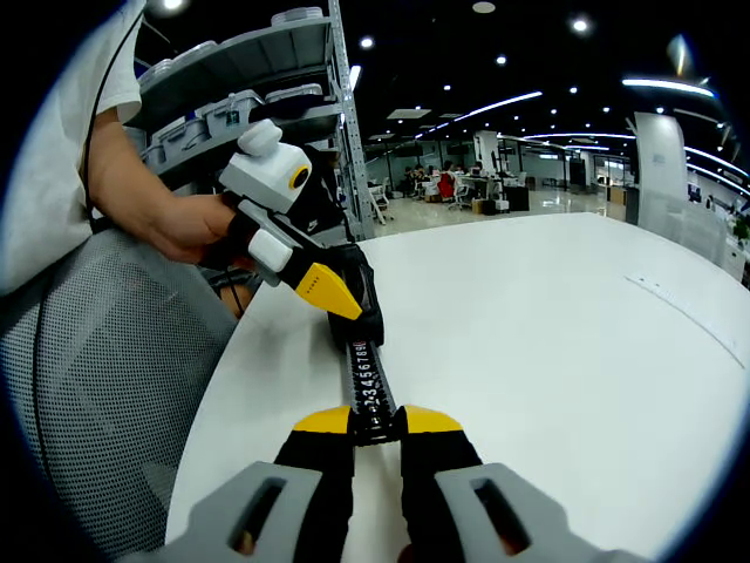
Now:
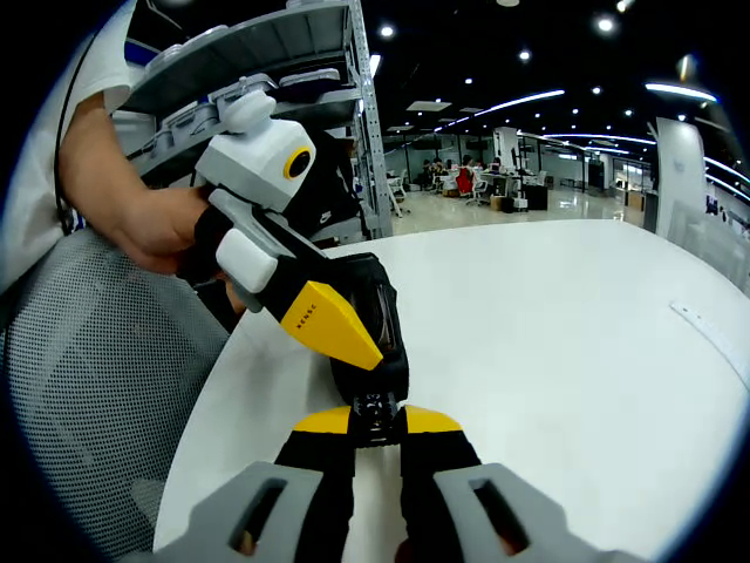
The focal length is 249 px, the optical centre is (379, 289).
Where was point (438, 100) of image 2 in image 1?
[418, 107]
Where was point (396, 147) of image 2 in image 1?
[378, 155]
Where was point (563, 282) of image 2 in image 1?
[521, 264]
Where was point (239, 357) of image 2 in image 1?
[249, 336]
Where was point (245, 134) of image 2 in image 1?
[260, 157]
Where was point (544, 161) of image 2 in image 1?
[525, 162]
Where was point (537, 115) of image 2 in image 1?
[516, 117]
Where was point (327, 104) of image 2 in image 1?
[311, 119]
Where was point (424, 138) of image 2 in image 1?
[406, 146]
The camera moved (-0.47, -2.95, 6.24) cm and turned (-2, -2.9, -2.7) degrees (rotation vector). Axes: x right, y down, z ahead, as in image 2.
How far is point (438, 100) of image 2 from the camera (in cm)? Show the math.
Match in image 1: (418, 107)
Lens distortion: too large to triangulate
Estimated depth ≈ 418.9 cm
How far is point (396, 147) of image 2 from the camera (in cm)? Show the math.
Match in image 1: (378, 155)
Lens distortion: too large to triangulate
Estimated depth ≈ 558.3 cm
